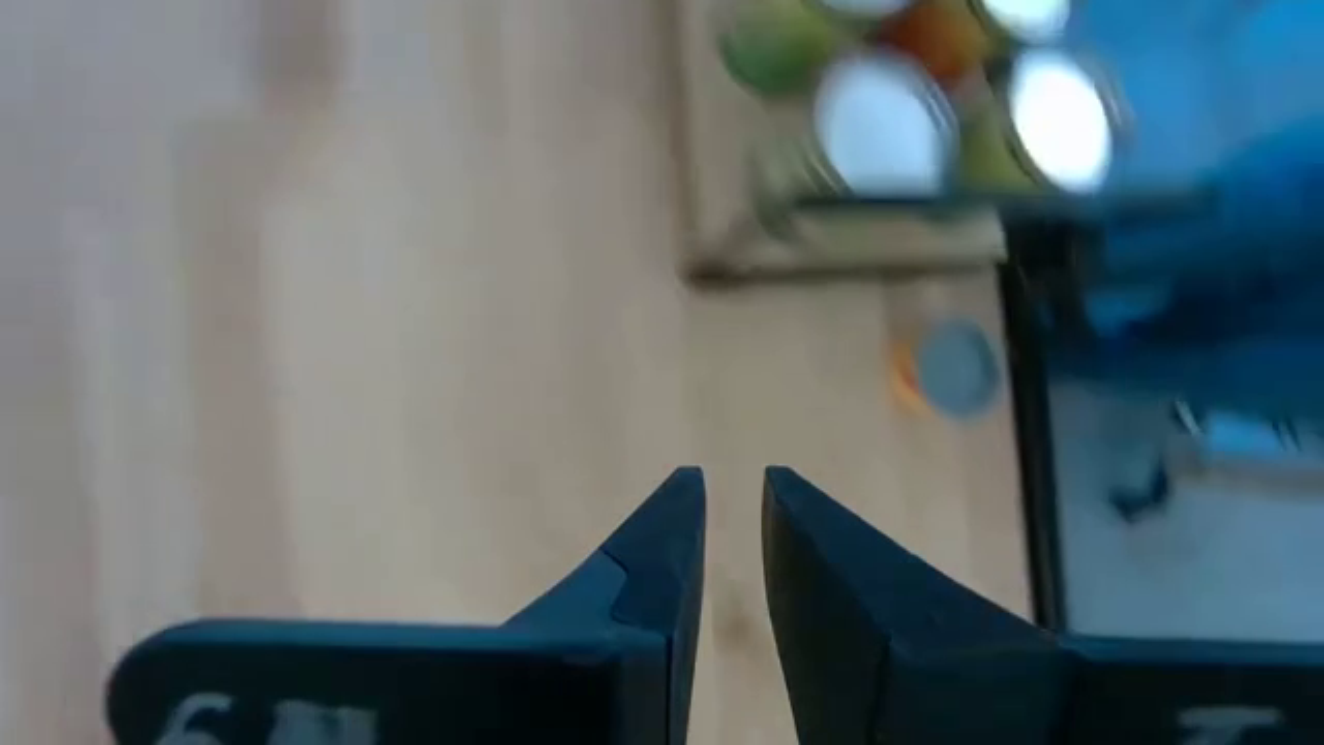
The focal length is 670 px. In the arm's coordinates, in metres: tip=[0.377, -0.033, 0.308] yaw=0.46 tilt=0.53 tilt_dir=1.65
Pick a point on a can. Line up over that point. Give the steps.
Can: at (1041, 137)
Where the gripper would land: (580, 480)
Offset right in the image ≈ 0.206 m
Offset up in the image ≈ 0.164 m
Image right, in the arm's axes = (cos(yaw), sin(yaw)) = (cos(0.46), sin(0.46)) = (0.896, 0.444)
Image up, in the arm's axes = (-sin(yaw), cos(yaw)) = (-0.444, 0.896)
Move = offset right * image right + offset up * image up = 0.206 * (0.896, 0.444) + 0.164 * (-0.444, 0.896) = (0.112, 0.238) m
New position = tip + move = (0.377, -0.033) + (0.112, 0.238) = (0.489, 0.205) m
Distance to move = sqrt(0.112^2 + 0.238^2) = 0.263 m
Lined up already (within 0.02 m)? 0.263 >= 0.02, so no
